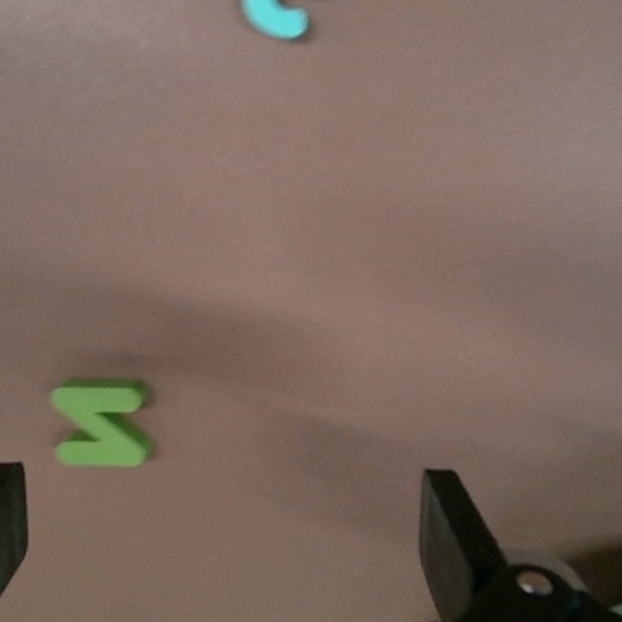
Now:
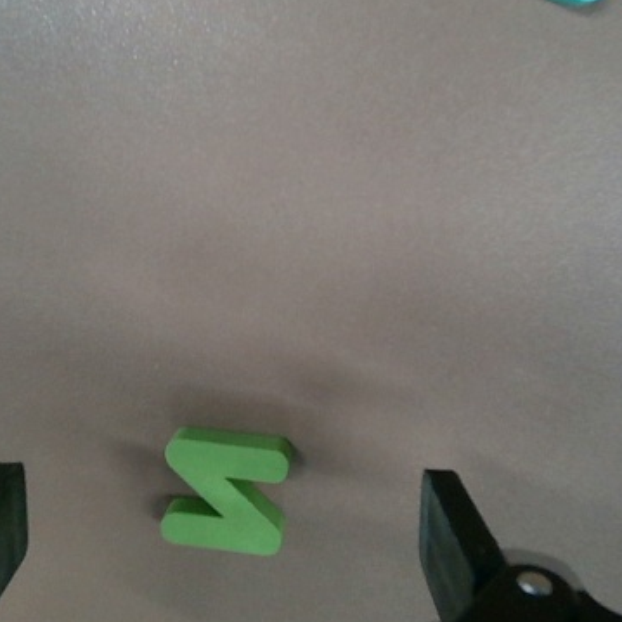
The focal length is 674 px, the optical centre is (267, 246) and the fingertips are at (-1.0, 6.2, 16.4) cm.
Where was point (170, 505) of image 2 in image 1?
[61, 436]
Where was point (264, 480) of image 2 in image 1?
[124, 411]
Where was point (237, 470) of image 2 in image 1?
[105, 406]
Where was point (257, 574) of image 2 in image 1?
[127, 480]
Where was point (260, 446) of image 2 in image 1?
[119, 386]
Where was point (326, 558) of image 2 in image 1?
[182, 464]
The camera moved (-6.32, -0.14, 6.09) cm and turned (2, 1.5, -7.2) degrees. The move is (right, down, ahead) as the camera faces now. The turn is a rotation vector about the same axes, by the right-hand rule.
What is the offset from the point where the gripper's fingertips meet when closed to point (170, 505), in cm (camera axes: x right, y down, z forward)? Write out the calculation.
Same point in image 1: (61, 436)
Lens distortion: small
Without the rotation = (61, 436) rotated by (-2, -1.5, 7.2) degrees = (15, 434)
Shift in x = 15 - 170 = -155 px
Pixels from centre = 15 - 267 = -252 px
Depth = (focal length × move right - pixels from centre × move ahead) / shift = (674 × (-6.32) - (-252) × 6.09) / (-155) = (-4259.68 - (-1534.68)) / (-155) = -2725 / (-155) = 17.6 cm
Right of the camera = (x - centre x) × depth / focal length = (170 - 267) × 17.6 / 674 = -2.5 cm
Down from the camera = (y - centre y) × depth / focal length = (505 - 246) × 17.6 / 674 = 6.8 cm
Offset = (right, down, depth) - fingertips = (-2.5, 6.8, 17.6) - (-1.0, 6.2, 16.4) = (-1.5, 0.6, 1.2) cm
Would the fingertips close on that exact spot? maybe
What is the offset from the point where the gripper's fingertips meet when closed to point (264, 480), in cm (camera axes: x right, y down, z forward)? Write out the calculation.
Same point in image 1: (124, 411)
Lens distortion: small
Without the rotation = (124, 411) rotated by (-2, -1.5, 7.2) degrees = (83, 417)
Shift in x = 83 - 264 = -181 px
Pixels from centre = 83 - 267 = -184 px
Depth = (focal length × move right - pixels from centre × move ahead) / shift = (674 × (-6.32) - (-184) × 6.09) / (-181) = (-4259.68 - (-1120.56)) / (-181) = -3139.12 / (-181) = 17.3 cm
Right of the camera = (x - centre x) × depth / focal length = (264 - 267) × 17.3 / 674 = -0.1 cm
Down from the camera = (y - centre y) × depth / focal length = (480 - 246) × 17.3 / 674 = 6.0 cm
Offset = (right, down, depth) - fingertips = (-0.1, 6.0, 17.3) - (-1.0, 6.2, 16.4) = (0.9, -0.2, 0.9) cm
Would the fingertips close on that exact spot? maybe
